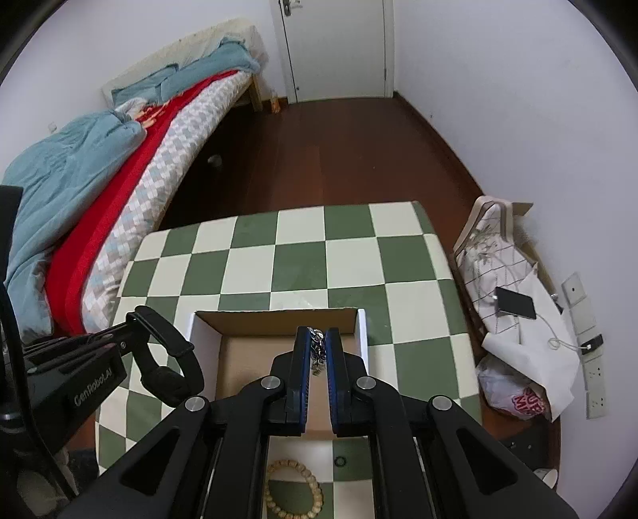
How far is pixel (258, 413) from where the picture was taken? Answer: Around 2.4 in.
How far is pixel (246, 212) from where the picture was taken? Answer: Around 41.2 in.
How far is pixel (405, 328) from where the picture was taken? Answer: Around 10.9 in.
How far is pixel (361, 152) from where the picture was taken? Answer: Around 48.3 in.
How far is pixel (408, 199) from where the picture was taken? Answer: Around 39.3 in.
